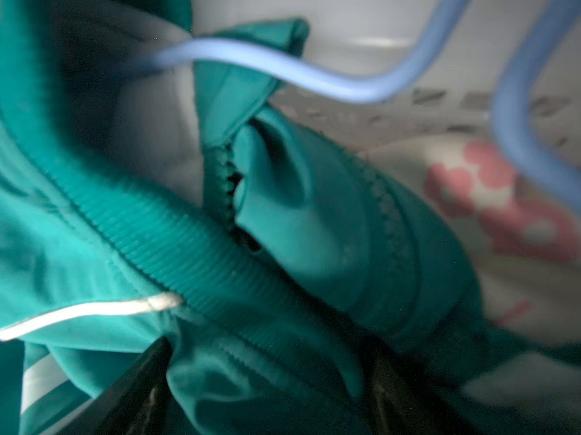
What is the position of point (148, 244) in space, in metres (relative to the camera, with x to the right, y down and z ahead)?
(-0.043, 0.008, 0.070)

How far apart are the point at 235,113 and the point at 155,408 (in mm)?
92

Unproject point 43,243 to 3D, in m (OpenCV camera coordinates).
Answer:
(-0.081, 0.008, 0.074)

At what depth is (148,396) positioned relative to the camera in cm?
7.5

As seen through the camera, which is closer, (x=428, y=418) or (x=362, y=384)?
(x=428, y=418)

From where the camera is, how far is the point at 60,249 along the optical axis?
0.245 ft

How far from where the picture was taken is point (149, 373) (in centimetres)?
7.5

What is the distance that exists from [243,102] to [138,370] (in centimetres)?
8.1

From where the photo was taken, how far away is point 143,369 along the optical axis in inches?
2.88

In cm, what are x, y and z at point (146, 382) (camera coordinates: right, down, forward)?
(-4.5, 4.8, 7.3)

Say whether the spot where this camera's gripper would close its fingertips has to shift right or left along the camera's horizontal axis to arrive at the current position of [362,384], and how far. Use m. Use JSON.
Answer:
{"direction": "right", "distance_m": 0.032}

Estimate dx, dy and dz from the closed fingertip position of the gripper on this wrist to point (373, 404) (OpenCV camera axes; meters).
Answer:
(0.035, 0.011, -0.009)

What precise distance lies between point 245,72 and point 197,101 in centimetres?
1.5

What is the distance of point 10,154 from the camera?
0.168ft

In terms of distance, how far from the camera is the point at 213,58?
0.194 feet

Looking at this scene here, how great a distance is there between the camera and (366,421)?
91mm

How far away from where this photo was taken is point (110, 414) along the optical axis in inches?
2.29

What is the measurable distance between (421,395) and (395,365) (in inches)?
0.46

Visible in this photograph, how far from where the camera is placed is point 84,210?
59 millimetres

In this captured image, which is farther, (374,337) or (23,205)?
(374,337)

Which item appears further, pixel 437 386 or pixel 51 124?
pixel 437 386

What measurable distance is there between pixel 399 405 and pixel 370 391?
0.050 feet

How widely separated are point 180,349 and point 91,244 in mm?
43

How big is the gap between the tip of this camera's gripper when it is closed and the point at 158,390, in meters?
0.04
